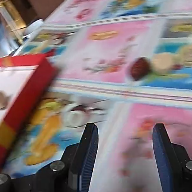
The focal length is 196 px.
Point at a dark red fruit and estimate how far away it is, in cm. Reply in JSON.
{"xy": [139, 68], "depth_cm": 21.1}
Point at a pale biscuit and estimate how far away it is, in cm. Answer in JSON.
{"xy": [164, 63], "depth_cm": 20.2}
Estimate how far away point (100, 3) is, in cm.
41.9
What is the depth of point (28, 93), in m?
0.225
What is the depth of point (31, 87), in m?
0.230
